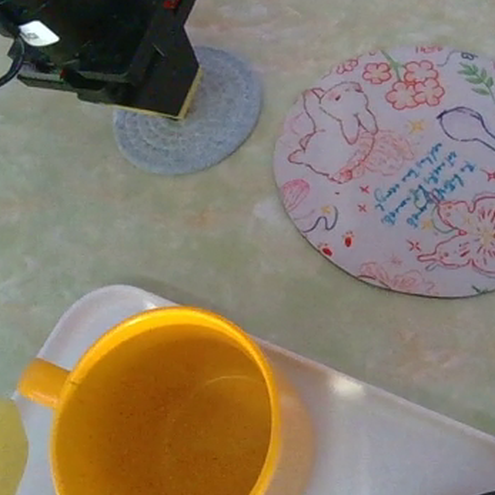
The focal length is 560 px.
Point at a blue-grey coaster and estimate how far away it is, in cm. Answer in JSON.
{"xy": [161, 144], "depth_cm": 37.0}
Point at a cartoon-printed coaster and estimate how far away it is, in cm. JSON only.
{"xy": [428, 169], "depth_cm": 33.0}
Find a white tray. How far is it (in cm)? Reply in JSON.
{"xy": [395, 461], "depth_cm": 25.5}
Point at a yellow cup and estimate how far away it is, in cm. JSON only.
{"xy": [180, 444], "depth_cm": 26.7}
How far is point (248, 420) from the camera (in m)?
0.268
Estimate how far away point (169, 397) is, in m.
0.268
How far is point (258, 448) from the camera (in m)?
0.262
